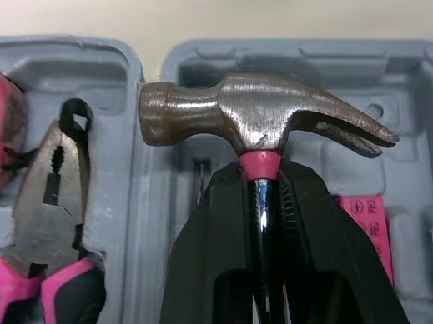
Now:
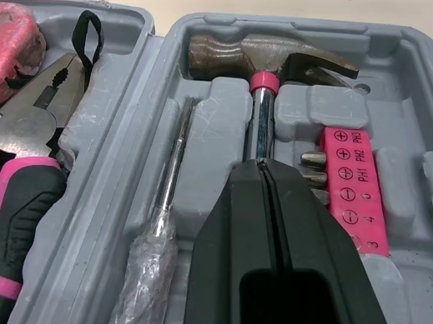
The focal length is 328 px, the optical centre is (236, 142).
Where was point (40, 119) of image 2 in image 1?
[56, 219]
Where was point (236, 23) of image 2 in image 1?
[235, 55]
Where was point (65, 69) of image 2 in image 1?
[59, 147]
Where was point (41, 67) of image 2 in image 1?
[27, 129]
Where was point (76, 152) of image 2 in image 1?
[103, 253]
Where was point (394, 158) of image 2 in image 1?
[405, 227]
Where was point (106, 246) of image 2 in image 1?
out of view
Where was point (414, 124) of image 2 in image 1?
[427, 167]
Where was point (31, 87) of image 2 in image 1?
[32, 178]
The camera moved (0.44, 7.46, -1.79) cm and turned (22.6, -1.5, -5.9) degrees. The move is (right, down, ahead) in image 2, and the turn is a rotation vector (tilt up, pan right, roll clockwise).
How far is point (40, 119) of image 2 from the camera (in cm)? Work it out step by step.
In image 1: (56, 219)
Lens distortion: small
Corrected for the turn = (56, 219) rotated by (-22.6, 1.5, 5.9) degrees = (20, 352)
Disparity in y = 352 - 119 = 233 px
Pixels from centre = 352 - 142 = 210 px
Depth = (focal length · move down - pixels from centre · move ahead) / disparity = (328 · 7.46 - 210 · (-1.79)) / 233 = (2446.88 - (-375.9)) / 233 = 2822.78 / 233 = 12.1 cm
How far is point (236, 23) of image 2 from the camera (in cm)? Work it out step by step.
In image 1: (235, 55)
Lens distortion: small
Corrected for the turn = (235, 55) rotated by (-22.6, 1.5, 5.9) degrees = (246, 187)
Disparity in y = 187 - 23 = 164 px
Pixels from centre = 187 - 142 = 45 px
Depth = (focal length · move down - pixels from centre · move ahead) / disparity = (328 · 7.46 - 45 · (-1.79)) / 164 = (2446.88 - (-80.55)) / 164 = 2527.43 / 164 = 15.4 cm
